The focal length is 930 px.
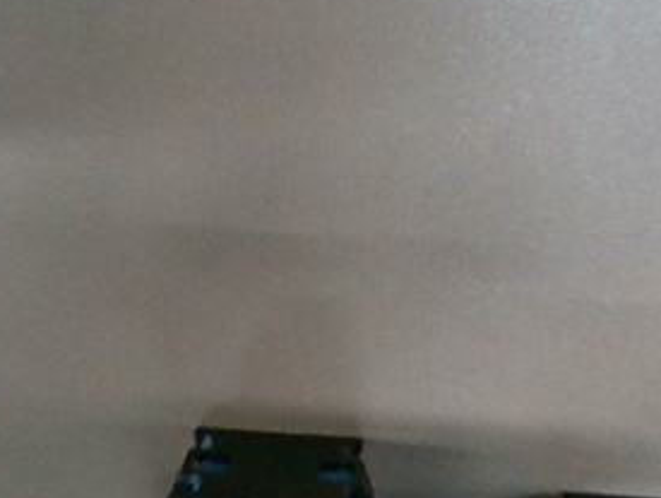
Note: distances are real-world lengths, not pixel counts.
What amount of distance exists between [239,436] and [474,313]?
48 mm

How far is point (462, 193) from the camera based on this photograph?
158 mm

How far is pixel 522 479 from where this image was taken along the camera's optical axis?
0.569 feet

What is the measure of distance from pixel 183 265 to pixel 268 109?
0.103 feet

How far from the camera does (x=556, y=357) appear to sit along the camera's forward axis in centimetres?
16.6

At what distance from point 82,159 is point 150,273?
0.02 metres

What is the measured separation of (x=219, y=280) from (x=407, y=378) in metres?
0.04

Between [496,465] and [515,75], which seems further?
[496,465]

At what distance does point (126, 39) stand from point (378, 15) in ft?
0.14

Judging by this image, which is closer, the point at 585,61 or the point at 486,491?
the point at 585,61

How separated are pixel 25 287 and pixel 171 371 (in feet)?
0.10

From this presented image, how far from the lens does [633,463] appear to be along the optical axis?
0.17m

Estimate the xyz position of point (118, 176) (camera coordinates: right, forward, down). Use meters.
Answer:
(-0.036, 0.158, -0.012)

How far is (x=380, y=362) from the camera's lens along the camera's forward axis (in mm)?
167

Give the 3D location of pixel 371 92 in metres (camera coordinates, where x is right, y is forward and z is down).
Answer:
(0.007, 0.153, -0.026)

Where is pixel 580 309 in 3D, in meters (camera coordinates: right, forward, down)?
(0.044, 0.163, 0.010)

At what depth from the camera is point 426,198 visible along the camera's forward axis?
158 millimetres

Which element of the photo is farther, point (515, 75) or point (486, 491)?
point (486, 491)

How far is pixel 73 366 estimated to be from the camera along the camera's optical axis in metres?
0.17

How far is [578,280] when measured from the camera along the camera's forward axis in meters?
0.16

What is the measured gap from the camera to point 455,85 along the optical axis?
0.15 meters
